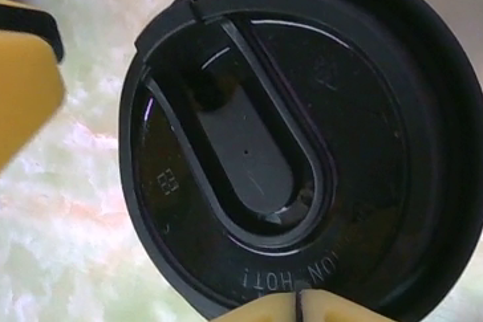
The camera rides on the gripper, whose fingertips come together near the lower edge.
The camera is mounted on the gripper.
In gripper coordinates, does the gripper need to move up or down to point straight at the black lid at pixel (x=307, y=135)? For pointing at the black lid at pixel (x=307, y=135), the required vertical shift in the gripper's own frame is up.
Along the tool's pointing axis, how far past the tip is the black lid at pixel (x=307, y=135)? Ignoring sideways offset, the black lid at pixel (x=307, y=135) is ahead of the fingertips along the gripper's axis by 2.4 centimetres.
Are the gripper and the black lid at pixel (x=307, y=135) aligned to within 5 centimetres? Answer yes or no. Yes
